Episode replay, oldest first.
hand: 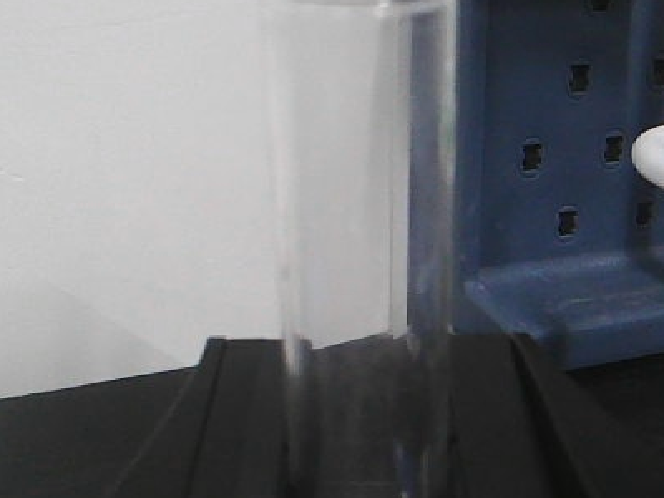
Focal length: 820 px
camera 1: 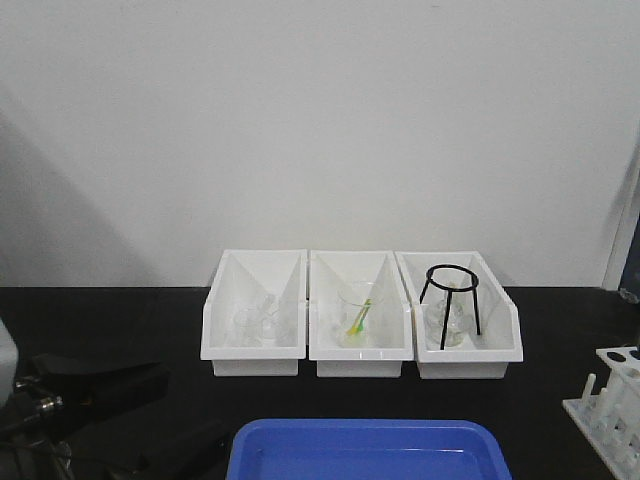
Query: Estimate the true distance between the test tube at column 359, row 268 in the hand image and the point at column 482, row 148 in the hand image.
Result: 50.5 centimeters
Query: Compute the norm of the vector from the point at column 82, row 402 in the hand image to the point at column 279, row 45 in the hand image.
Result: 53.1 centimeters
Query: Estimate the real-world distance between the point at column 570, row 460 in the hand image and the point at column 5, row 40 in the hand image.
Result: 49.3 centimeters
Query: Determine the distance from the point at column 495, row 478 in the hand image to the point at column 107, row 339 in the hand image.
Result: 53.5 centimeters
